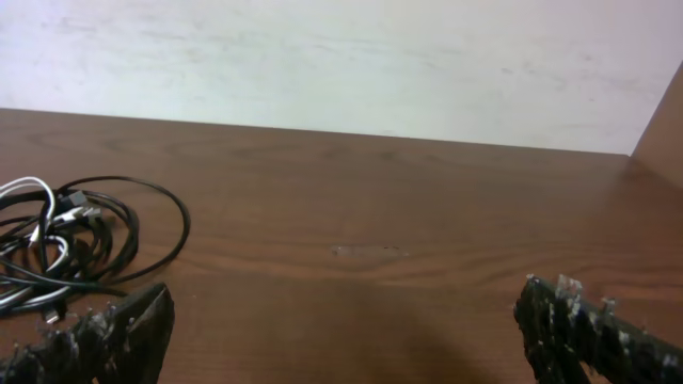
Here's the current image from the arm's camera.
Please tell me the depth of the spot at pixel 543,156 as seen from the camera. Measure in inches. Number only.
23.4
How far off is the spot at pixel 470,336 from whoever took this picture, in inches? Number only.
11.1
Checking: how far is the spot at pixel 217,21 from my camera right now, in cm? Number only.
51.5
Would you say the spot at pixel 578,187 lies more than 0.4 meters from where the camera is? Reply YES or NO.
YES
